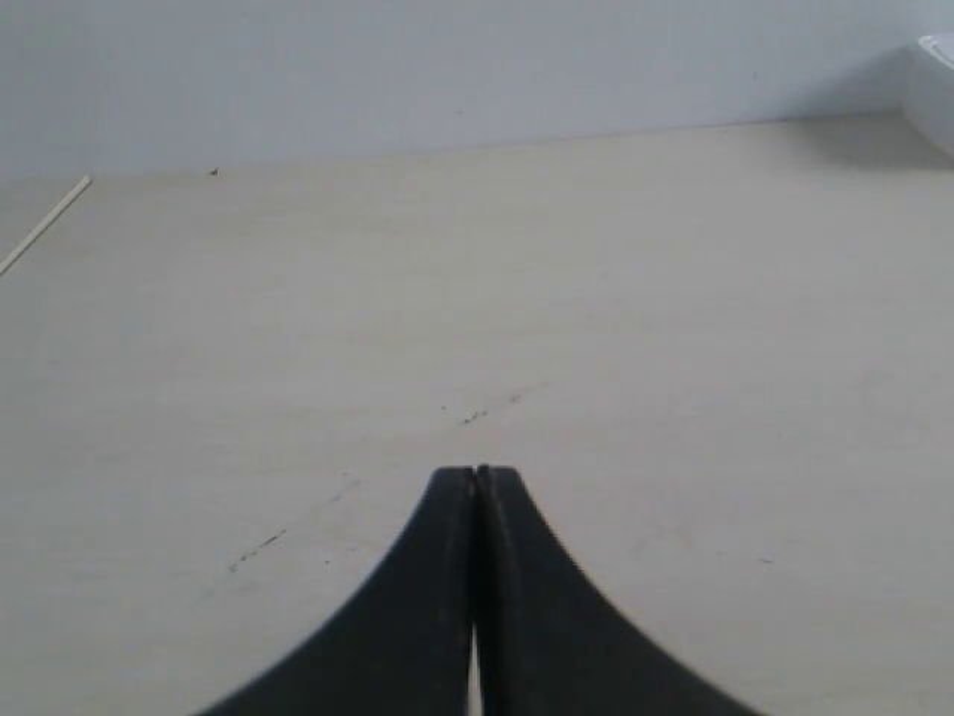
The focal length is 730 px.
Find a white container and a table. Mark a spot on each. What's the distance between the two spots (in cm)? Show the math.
White container: pixel (936, 91), depth ≈ 56.9 cm
Table: pixel (449, 299), depth ≈ 47.7 cm
Gap across the image ≈ 40.5 cm
Depth gap = 56.9 − 47.7 = 9.2 cm
Distance = √(gap across the image² + depth gap²) = √(40.5² + 9.2²) = 41.5 cm
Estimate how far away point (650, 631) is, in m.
0.28
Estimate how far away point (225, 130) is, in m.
0.67
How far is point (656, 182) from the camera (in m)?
0.58
